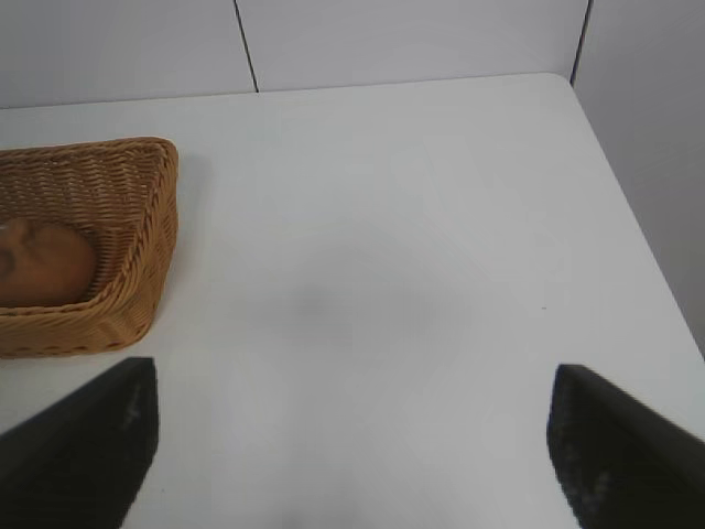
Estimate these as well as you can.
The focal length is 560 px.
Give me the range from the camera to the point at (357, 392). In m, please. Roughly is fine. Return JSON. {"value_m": 0.40}
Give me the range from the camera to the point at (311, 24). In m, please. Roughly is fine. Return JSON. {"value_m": 0.65}
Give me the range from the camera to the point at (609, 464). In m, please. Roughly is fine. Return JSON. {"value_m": 0.10}
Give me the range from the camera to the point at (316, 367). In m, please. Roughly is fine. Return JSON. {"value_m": 0.41}
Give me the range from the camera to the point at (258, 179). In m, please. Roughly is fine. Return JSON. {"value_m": 0.58}
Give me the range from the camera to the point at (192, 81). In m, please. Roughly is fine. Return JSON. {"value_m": 0.70}
